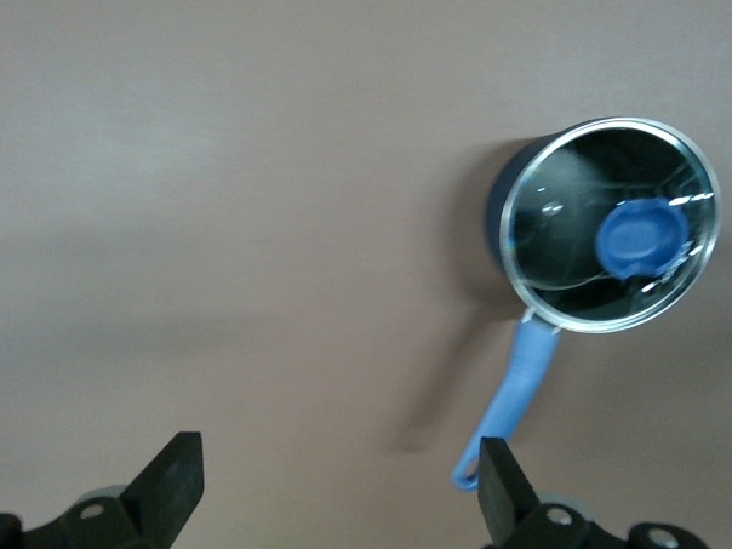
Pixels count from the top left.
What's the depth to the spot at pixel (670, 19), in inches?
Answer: ~16.4 in
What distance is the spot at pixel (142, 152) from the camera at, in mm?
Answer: ~447 mm
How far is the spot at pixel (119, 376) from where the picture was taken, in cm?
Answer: ~49.9 cm
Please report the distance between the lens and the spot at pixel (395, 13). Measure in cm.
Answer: ~41.9 cm
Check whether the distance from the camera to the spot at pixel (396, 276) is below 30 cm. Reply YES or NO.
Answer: NO
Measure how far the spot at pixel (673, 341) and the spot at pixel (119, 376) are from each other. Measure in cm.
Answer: ~58.6 cm
